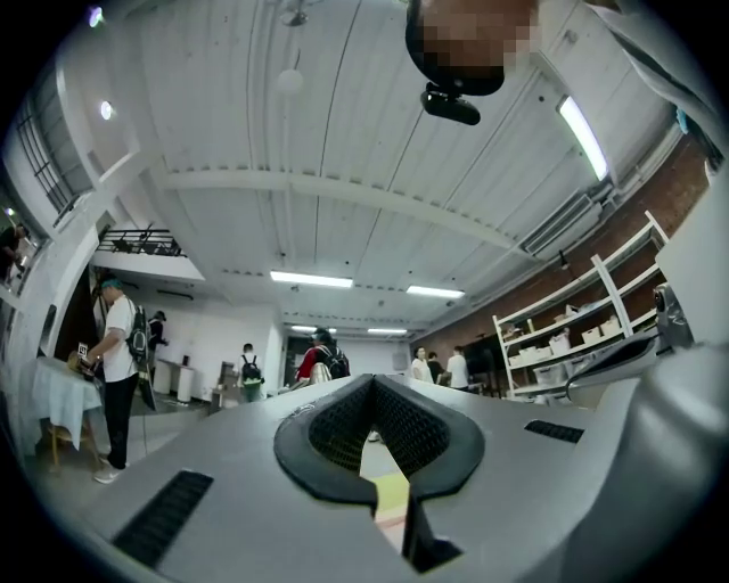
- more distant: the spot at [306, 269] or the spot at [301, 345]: The spot at [301, 345].
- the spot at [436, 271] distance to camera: 3.13 metres.
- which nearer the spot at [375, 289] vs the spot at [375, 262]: The spot at [375, 262].
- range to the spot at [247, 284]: 3.23 metres.
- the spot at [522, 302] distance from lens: 2.96 metres.
